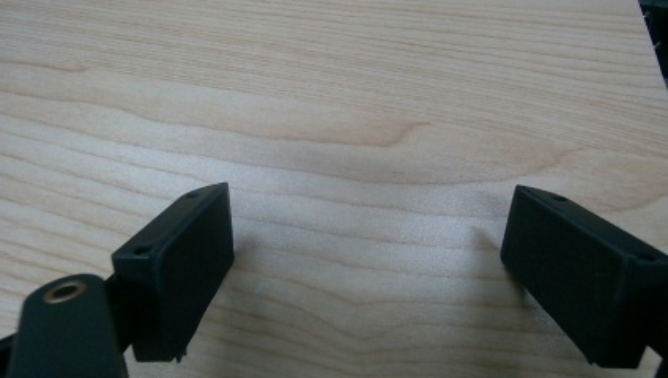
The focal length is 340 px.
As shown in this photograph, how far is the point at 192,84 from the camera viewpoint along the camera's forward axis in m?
0.133

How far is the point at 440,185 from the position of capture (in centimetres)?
11.2

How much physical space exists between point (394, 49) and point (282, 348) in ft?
0.388

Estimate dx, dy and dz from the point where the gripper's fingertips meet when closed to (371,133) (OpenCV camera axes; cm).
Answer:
(0.4, -2.6, 0.9)

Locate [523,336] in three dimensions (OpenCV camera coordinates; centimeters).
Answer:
(5.1, 4.0, 9.1)

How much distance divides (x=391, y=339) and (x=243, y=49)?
0.122m

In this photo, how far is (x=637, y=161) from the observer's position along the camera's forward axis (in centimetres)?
11.6

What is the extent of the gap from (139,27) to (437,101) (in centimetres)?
13.1

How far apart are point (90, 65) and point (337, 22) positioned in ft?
0.340

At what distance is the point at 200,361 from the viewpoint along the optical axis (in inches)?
3.49

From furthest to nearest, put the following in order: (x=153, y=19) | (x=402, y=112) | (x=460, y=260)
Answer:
1. (x=153, y=19)
2. (x=402, y=112)
3. (x=460, y=260)

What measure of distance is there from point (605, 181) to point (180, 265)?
0.424 feet

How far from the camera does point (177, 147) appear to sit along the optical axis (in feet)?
0.392

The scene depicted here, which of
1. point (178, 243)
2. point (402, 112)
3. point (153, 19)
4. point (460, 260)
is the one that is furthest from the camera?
point (153, 19)

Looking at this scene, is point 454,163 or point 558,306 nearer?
point 558,306

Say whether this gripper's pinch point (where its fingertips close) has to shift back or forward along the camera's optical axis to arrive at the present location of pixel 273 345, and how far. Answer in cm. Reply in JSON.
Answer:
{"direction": "back", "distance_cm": 2.2}

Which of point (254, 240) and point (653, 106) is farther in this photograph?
point (653, 106)

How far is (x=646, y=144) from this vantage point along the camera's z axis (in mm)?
119

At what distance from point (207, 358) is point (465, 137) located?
106 millimetres

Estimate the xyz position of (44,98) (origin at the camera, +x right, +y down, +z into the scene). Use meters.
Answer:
(-0.110, -0.035, 0.130)

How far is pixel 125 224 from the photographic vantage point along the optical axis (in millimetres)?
106

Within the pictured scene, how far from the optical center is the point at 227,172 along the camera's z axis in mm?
115

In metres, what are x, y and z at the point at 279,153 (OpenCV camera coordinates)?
(-0.018, -0.012, 0.118)

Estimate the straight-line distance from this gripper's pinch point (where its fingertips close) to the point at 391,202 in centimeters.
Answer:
1.0

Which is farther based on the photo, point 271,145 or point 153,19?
point 153,19

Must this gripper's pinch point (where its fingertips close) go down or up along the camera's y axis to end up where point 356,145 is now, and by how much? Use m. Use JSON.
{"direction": "up", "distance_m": 0.021}

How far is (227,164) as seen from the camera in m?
0.116
